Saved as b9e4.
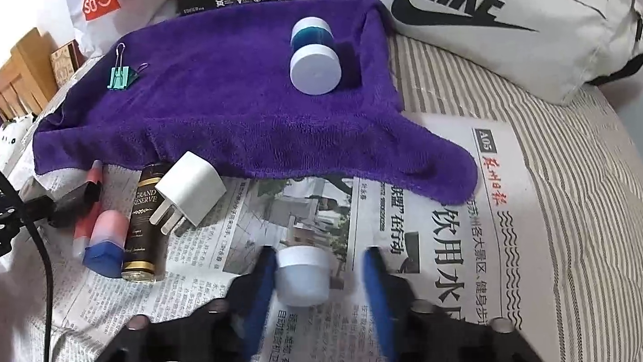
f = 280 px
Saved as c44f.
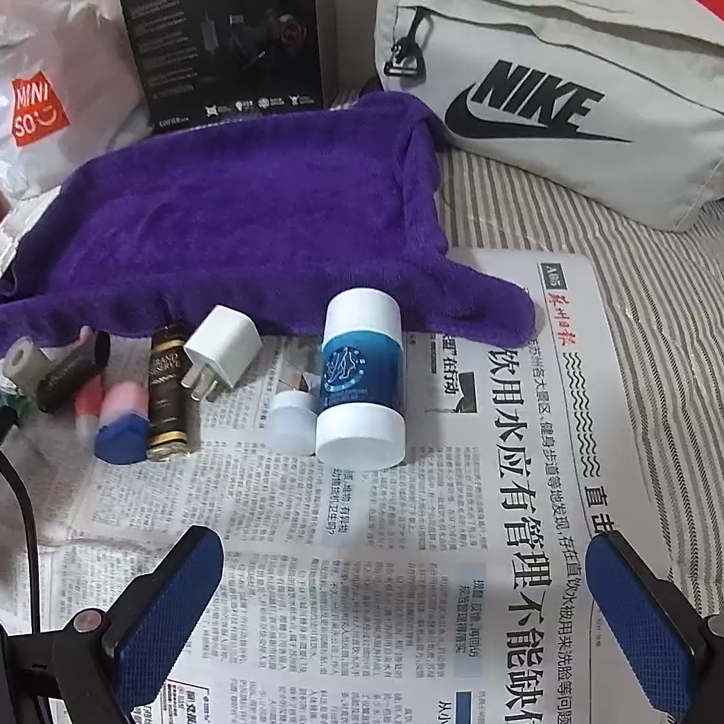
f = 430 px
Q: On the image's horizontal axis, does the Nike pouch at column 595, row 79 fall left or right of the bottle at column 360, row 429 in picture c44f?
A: right
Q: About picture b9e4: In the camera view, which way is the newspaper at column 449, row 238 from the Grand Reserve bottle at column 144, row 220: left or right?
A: right
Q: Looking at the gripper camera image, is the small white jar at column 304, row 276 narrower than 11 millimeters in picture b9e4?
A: no
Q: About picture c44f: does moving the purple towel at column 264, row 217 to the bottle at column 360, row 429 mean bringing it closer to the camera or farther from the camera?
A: closer
